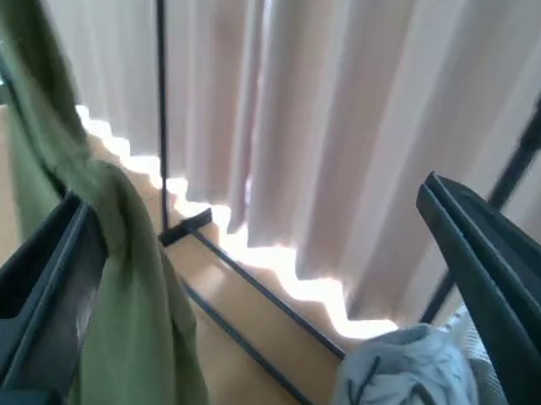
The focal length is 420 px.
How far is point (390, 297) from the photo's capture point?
3.327ft

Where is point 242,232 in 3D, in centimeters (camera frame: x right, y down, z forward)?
(-8.2, 8.7, 120.9)

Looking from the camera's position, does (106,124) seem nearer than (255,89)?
No

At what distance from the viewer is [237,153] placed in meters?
1.042

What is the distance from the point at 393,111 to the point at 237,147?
0.399 metres

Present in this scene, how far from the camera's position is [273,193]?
1051 mm

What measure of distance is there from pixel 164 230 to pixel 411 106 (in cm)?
80.4

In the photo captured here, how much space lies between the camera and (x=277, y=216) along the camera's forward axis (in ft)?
3.613

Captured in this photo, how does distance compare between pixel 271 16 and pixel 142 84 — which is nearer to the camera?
pixel 271 16

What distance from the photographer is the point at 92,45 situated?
1.129 metres

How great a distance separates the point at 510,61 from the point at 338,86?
261 mm

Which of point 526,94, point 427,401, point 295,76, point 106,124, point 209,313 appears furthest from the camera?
point 106,124

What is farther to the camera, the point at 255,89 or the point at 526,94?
the point at 255,89

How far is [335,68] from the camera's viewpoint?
2.423 feet

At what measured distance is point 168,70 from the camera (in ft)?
3.423

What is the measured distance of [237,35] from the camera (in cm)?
88.0

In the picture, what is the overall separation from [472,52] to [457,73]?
1.51 inches

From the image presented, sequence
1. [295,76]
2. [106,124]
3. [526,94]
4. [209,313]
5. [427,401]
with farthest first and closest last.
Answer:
[106,124] → [209,313] → [295,76] → [526,94] → [427,401]

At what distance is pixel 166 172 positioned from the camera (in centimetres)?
129.1

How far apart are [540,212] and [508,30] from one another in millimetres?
302

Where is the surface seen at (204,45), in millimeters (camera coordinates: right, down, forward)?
(-146, -343, 902)

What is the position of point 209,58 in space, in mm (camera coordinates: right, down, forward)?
(-137, -321, 921)

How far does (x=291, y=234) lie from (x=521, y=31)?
657mm
